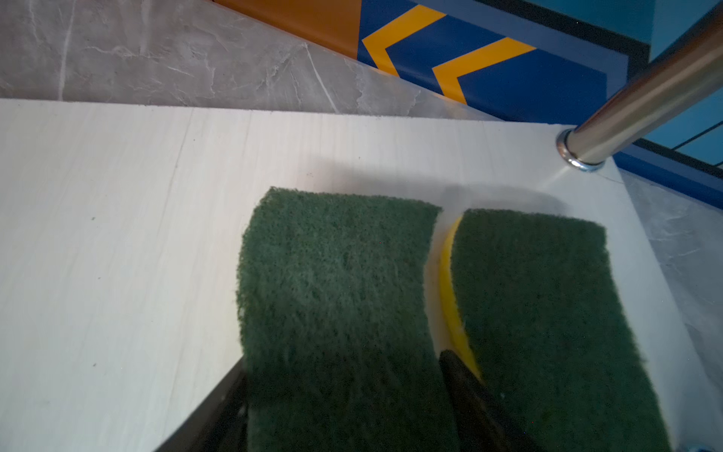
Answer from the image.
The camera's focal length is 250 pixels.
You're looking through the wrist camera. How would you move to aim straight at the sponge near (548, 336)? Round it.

3 in to the right, 0 in up.

